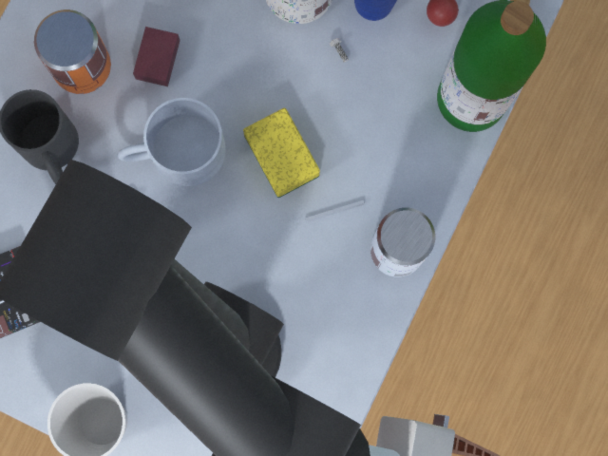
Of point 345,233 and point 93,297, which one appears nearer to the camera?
point 93,297

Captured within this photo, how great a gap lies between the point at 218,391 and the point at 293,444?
3.73 inches

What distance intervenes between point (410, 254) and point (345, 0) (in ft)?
1.200

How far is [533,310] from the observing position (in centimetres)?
221.2

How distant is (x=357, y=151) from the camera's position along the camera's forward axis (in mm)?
1479

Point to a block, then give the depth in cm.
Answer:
(156,56), 146.8 cm

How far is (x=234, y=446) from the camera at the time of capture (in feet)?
3.000

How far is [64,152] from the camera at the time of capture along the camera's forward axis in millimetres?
1429

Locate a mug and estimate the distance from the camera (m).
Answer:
(181, 142), 1.475 m

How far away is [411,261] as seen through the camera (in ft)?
4.383

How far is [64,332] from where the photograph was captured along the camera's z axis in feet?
2.533

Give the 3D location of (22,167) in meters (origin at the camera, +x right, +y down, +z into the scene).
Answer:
(-0.346, -0.074, 1.472)

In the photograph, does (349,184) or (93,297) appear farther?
(349,184)

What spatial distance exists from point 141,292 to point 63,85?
2.362 feet

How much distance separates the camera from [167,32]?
1473 mm

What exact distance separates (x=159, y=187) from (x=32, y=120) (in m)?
0.178

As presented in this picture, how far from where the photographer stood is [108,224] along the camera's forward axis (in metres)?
0.780

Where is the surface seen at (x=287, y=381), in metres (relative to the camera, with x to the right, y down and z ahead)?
(-0.020, 0.184, 1.435)
